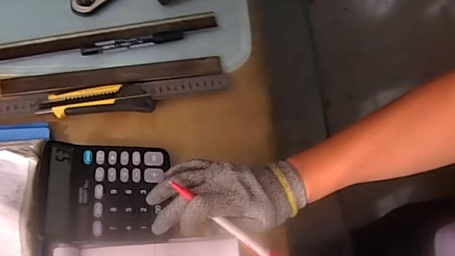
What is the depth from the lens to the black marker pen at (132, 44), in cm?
55.0
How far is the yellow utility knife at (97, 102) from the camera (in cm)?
51.0
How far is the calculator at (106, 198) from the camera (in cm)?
44.9
